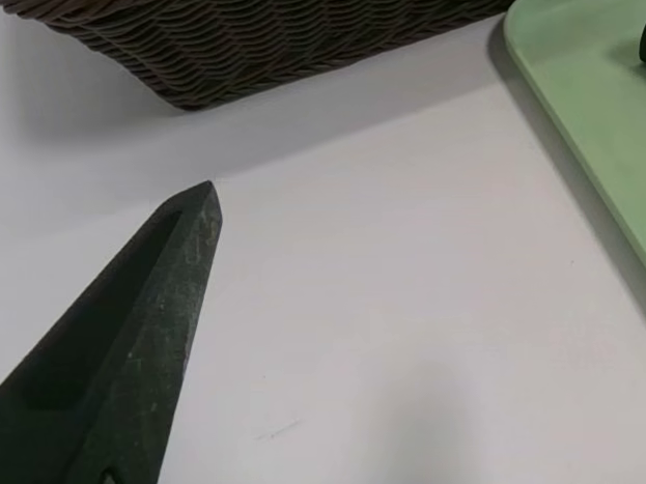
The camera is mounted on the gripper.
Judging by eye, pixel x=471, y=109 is 31.6 centimetres from the camera.
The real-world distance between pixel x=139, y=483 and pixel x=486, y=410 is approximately 17.0 centimetres.
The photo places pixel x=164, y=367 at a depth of 9.7 centimetres.
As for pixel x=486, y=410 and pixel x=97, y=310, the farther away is pixel x=486, y=410.
